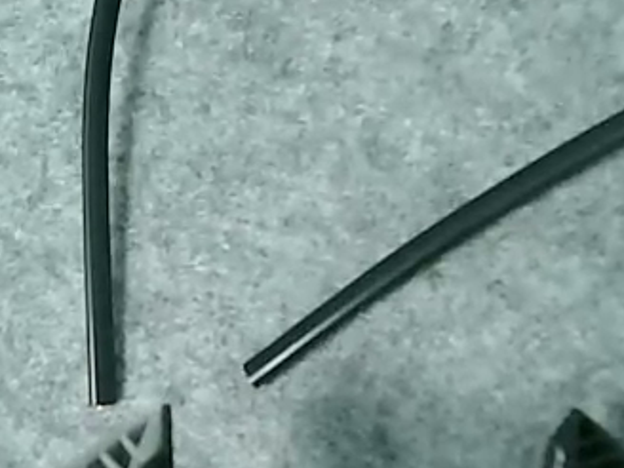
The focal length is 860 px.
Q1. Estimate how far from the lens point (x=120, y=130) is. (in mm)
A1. 164 millimetres

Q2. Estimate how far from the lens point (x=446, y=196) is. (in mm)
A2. 144 millimetres

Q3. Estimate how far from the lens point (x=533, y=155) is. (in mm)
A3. 141 millimetres

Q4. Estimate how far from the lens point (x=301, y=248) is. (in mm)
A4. 149 millimetres

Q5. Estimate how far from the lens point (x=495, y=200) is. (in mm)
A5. 138 millimetres

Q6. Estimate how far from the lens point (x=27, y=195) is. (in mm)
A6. 167 millimetres

